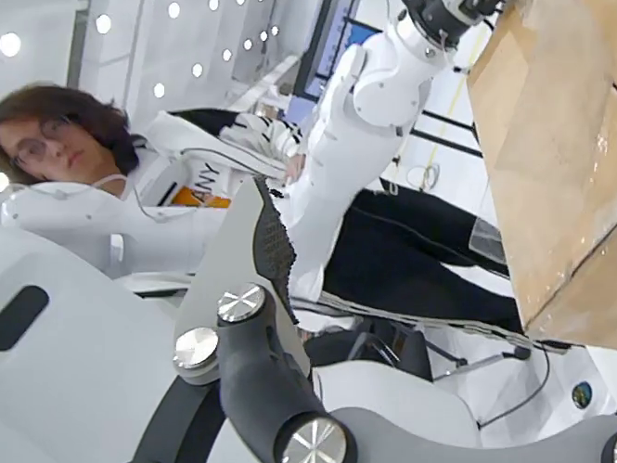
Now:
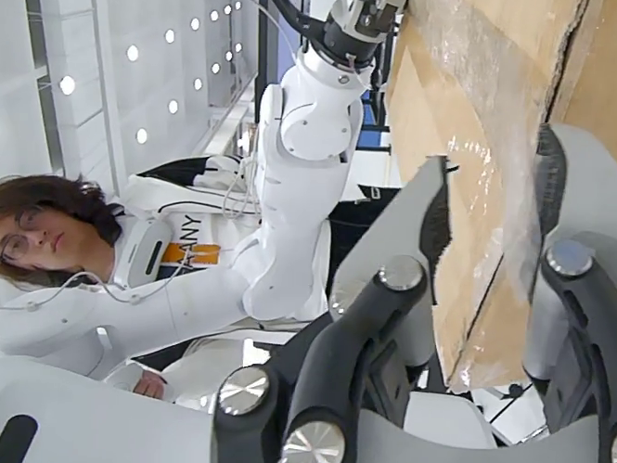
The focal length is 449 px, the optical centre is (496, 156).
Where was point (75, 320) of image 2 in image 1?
[98, 219]
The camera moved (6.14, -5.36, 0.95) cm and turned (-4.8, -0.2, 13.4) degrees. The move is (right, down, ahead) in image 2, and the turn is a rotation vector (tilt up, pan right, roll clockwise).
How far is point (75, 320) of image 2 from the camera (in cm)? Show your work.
Same point in image 1: (98, 219)
Lens distortion: too large to triangulate
Depth by eye ≈ 52.9 cm
